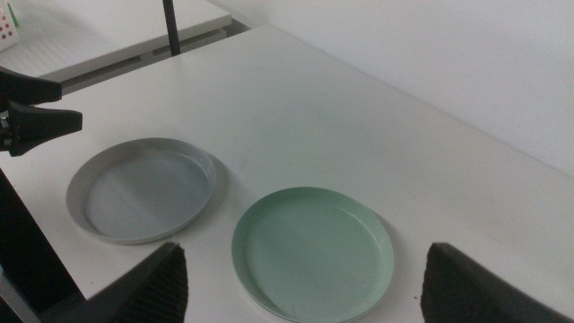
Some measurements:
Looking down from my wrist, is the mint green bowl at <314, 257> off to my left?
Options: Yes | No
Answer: No
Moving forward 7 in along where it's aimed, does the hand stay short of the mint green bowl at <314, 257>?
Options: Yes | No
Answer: Yes
